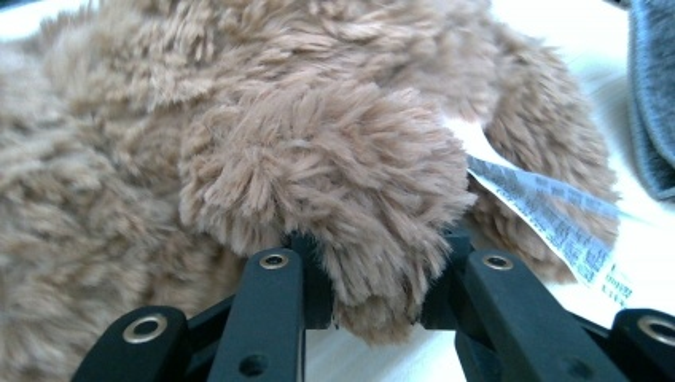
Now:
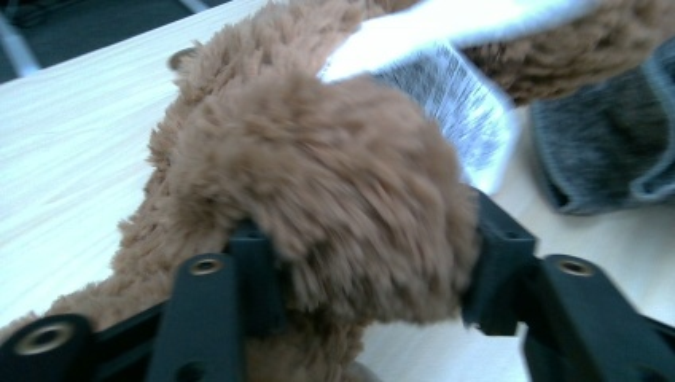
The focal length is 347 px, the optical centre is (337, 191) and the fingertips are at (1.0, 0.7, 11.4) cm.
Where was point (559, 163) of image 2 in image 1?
[668, 132]
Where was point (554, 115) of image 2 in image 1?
[667, 75]
